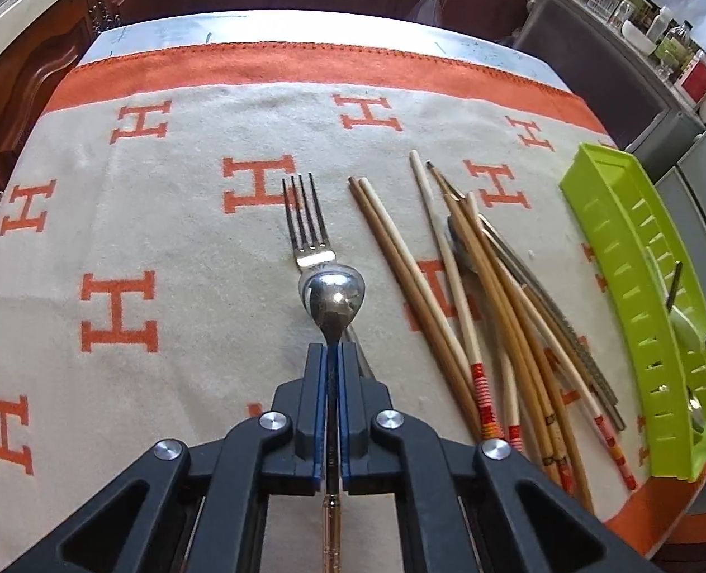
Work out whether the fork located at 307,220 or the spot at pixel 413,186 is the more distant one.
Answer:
spot at pixel 413,186
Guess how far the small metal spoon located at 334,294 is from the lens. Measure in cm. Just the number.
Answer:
13
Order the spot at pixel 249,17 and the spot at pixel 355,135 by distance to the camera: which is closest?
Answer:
spot at pixel 355,135
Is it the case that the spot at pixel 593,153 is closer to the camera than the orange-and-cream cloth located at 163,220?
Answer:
no
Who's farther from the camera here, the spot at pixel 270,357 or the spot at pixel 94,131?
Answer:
spot at pixel 94,131
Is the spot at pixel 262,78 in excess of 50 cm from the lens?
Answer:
no
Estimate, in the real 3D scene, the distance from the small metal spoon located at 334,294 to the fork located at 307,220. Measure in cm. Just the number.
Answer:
7
